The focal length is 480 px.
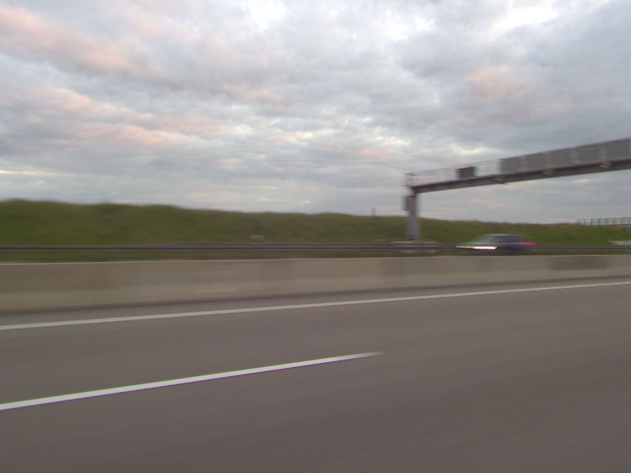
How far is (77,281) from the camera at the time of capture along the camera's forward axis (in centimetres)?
870

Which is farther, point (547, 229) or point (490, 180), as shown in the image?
point (547, 229)

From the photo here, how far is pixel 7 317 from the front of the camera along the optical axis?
303 inches

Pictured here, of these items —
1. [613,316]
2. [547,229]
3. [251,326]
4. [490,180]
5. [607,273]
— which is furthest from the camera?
[547,229]

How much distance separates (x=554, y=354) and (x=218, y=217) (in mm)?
31593

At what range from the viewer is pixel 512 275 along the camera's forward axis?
15332mm

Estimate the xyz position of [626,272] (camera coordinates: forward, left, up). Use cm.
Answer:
(1887, -1185, -134)

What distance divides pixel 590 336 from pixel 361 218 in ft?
120

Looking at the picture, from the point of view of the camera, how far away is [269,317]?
27.5ft

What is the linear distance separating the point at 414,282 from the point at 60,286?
8.51 meters

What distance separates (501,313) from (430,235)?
36.9 metres

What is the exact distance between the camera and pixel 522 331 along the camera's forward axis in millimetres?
7729

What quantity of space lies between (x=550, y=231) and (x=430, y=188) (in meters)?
24.4

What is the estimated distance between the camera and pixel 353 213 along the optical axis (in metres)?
45.3

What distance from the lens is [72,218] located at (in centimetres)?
3026

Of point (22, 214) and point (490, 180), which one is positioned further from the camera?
point (490, 180)

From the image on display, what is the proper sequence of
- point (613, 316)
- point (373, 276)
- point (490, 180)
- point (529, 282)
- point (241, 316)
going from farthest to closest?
point (490, 180)
point (529, 282)
point (373, 276)
point (613, 316)
point (241, 316)

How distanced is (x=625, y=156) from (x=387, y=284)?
21.3 metres

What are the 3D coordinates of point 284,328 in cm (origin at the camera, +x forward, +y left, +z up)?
(750, 48, -137)

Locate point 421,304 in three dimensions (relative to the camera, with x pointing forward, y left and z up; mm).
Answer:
(10344, -2244, -1377)

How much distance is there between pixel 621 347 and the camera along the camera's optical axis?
6737 millimetres

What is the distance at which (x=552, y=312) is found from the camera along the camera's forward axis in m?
9.65

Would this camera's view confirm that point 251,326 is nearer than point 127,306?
Yes
